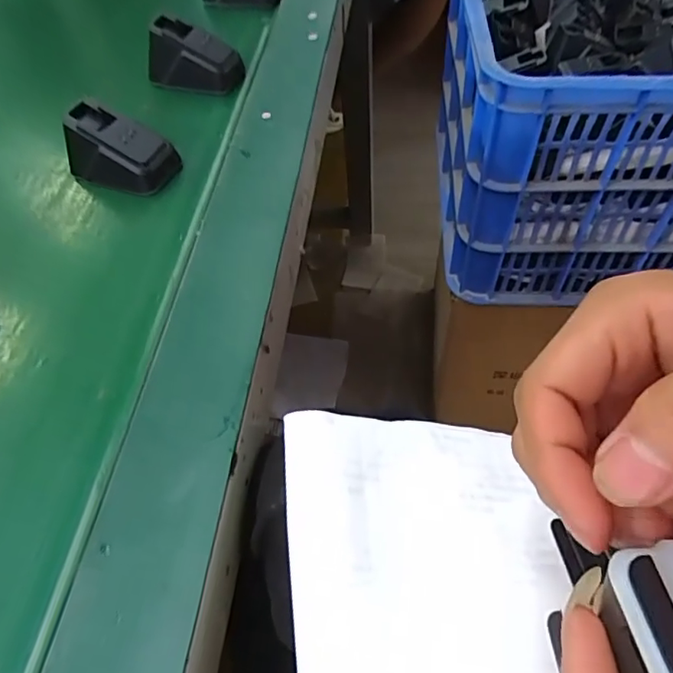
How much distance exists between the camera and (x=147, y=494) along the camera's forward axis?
23.3 centimetres

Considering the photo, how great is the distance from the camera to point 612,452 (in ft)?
0.458

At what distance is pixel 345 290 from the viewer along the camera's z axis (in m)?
1.228

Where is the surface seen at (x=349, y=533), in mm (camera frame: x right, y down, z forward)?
(5, 81, 224)

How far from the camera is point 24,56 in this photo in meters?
0.947

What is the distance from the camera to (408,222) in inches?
53.46

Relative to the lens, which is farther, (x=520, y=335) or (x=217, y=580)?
(x=520, y=335)

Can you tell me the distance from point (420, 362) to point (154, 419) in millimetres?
880

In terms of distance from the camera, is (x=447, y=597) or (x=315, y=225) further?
(x=315, y=225)

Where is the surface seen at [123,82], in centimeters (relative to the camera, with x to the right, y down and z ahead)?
(-40.3, -48.1, 103.2)

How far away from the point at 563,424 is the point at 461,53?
661 millimetres

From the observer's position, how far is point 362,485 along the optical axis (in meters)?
0.237

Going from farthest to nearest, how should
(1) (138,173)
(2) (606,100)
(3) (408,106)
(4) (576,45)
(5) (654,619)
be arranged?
(3) (408,106) > (4) (576,45) > (2) (606,100) > (1) (138,173) > (5) (654,619)

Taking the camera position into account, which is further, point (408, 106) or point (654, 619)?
point (408, 106)

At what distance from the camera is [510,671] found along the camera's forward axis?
20.9 centimetres

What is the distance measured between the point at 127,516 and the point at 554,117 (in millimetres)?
463

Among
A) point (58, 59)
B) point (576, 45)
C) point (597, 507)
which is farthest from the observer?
point (58, 59)

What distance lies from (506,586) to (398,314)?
3.067ft

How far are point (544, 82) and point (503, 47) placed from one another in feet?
0.510

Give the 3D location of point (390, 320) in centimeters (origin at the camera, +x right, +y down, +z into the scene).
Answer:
(11.4, -3.5, 114.6)

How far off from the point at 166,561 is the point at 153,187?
23.5 cm

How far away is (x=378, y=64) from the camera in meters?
1.341

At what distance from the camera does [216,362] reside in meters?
0.273
